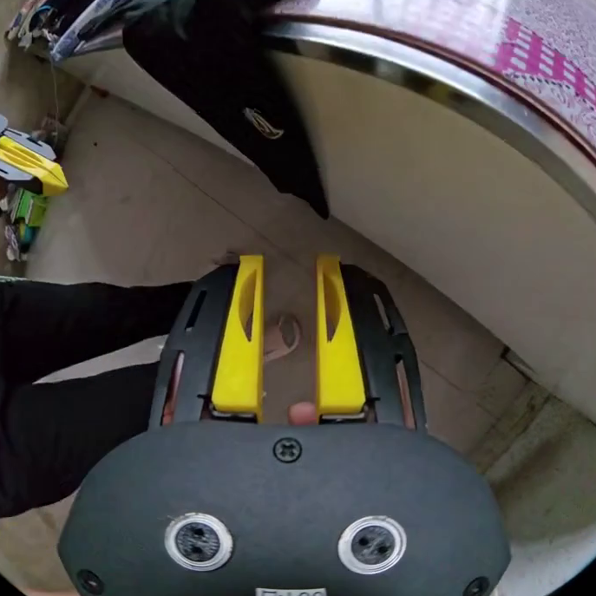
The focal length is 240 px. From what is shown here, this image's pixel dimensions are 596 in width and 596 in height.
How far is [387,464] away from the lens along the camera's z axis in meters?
0.047

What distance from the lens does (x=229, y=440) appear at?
0.049m

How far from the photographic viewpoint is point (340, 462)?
1.86 inches

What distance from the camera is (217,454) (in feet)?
0.154

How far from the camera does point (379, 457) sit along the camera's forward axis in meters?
0.048

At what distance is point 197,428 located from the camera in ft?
0.166

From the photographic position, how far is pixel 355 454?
4.8 centimetres

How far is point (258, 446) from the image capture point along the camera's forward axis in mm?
49
